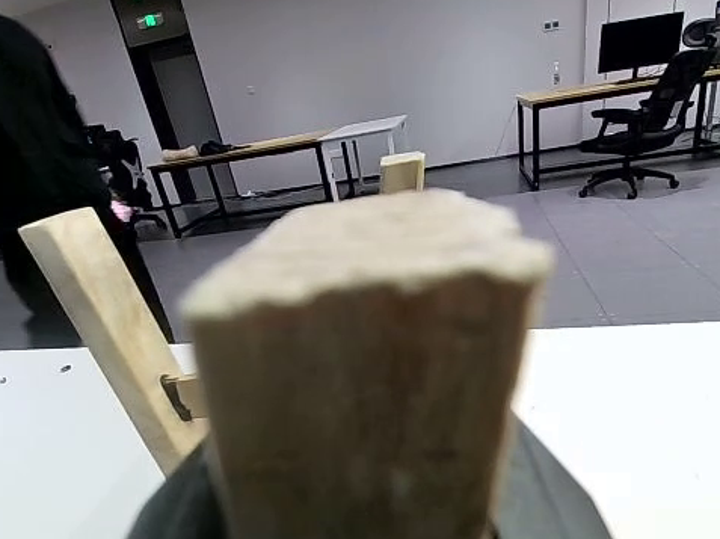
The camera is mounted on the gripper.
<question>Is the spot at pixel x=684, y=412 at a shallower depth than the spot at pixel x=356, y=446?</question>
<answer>Nope.</answer>
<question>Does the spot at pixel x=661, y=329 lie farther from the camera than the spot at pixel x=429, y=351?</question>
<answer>Yep.</answer>
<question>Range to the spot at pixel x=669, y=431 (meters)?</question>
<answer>0.276 m.</answer>
